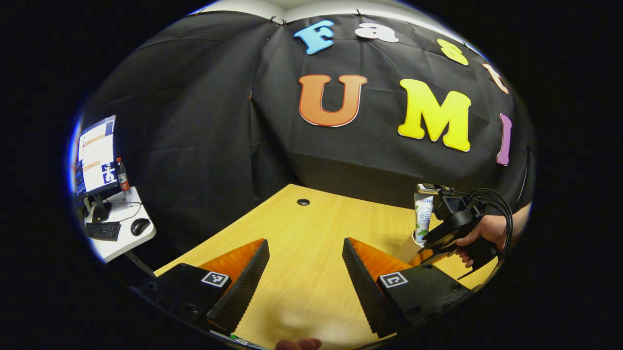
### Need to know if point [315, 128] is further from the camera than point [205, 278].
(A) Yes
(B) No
A

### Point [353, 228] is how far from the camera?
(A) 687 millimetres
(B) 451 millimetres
B

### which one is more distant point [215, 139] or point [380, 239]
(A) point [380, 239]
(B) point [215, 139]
B

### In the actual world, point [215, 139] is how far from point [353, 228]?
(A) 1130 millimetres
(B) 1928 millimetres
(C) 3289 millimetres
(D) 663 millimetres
D

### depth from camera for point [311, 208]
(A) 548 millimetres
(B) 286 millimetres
A

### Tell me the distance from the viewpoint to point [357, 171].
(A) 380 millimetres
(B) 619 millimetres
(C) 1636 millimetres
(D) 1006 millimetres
B

